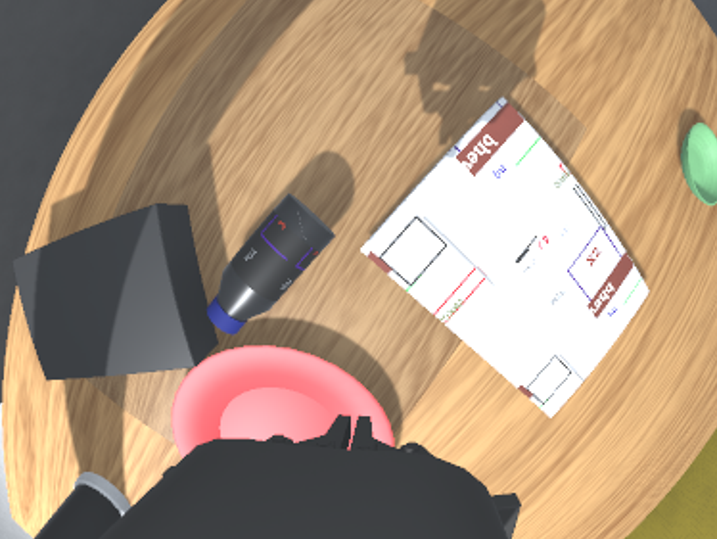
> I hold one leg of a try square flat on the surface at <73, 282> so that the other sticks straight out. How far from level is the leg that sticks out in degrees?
90 deg
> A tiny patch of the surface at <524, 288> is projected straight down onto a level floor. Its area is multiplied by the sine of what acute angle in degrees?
90 deg
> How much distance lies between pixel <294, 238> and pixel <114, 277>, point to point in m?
0.142m
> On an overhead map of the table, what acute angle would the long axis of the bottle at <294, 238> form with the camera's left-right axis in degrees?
47 deg
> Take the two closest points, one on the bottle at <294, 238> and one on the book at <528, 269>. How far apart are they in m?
0.022m
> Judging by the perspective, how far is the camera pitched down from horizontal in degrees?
81 deg
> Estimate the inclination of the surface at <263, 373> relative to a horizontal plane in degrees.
20 deg
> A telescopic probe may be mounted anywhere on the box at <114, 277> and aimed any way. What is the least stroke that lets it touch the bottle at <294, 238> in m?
0.011m
